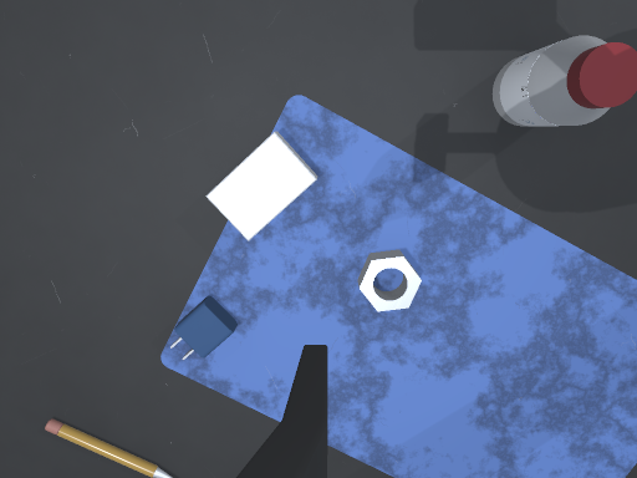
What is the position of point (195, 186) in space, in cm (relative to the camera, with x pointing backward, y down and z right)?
(-35.2, -3.8, -8.9)

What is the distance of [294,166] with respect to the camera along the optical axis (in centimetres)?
32.4

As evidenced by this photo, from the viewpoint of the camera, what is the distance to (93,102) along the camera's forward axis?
13.39 inches

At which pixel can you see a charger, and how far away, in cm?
[205, 328], 35.3 cm

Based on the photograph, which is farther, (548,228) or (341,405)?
(341,405)

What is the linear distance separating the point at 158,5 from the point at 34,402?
1.055ft

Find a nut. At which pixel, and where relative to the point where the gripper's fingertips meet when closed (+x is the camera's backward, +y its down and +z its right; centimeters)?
(395, 295), offset (-26.0, 0.9, 0.7)

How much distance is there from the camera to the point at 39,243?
14.31 inches

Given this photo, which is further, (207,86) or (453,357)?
(453,357)

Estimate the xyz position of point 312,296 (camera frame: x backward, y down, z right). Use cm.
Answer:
(-36.8, 4.4, -0.4)

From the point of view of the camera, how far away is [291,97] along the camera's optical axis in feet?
1.10

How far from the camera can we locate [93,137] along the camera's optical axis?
34.5 cm

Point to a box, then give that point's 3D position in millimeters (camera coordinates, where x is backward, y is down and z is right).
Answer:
(261, 186), at (-327, -36, -38)

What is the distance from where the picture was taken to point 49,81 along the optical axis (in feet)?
1.11

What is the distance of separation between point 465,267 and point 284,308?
5.50 inches

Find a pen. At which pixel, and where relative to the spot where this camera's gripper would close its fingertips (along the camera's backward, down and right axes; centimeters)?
(105,449), offset (-29.9, 13.9, -22.1)

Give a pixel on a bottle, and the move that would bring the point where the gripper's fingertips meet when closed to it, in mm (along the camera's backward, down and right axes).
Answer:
(566, 82), offset (-153, -111, 77)

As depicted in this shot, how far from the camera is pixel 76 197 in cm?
35.5

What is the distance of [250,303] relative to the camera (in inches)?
14.57

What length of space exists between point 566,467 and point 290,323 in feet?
0.84

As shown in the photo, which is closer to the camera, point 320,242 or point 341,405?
point 320,242
